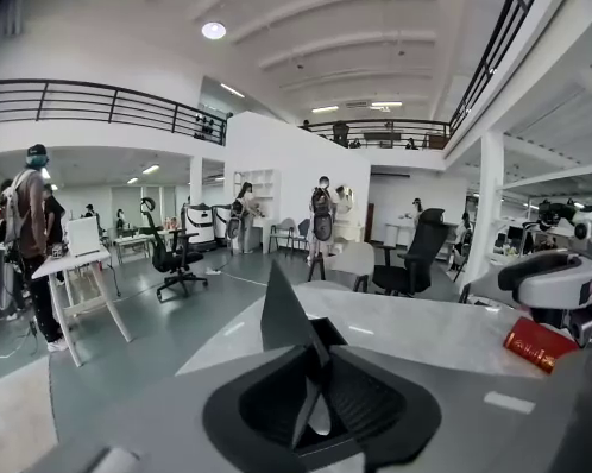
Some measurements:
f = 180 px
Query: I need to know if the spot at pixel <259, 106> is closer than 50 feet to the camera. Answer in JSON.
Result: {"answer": true}
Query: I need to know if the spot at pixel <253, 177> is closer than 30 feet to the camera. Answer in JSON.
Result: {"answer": true}
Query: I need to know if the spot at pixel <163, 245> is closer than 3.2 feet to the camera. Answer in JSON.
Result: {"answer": false}
